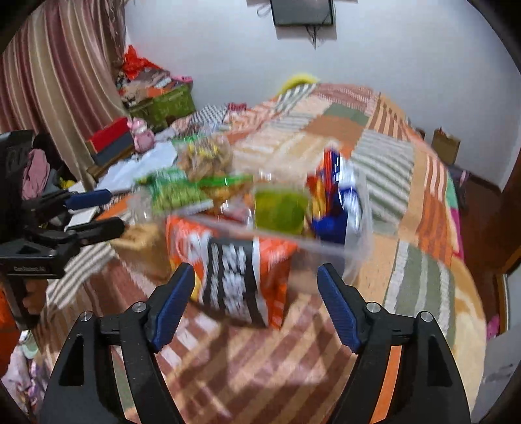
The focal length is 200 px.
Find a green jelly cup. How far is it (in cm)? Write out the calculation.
Pixel: (280, 209)
Edges: (254, 203), (307, 212)
Size in pixels = sqrt((307 - 254)^2 + (212 - 203)^2) = 54 px
True size ≈ 4.8 cm
Depth = focal length * true size / size in pixels = 200 * 4.8 / 54 = 17.8 cm
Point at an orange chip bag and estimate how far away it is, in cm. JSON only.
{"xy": [234, 274], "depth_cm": 13.3}
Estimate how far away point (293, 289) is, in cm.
18.3
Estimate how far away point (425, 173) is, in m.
0.280
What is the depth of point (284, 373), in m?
0.125
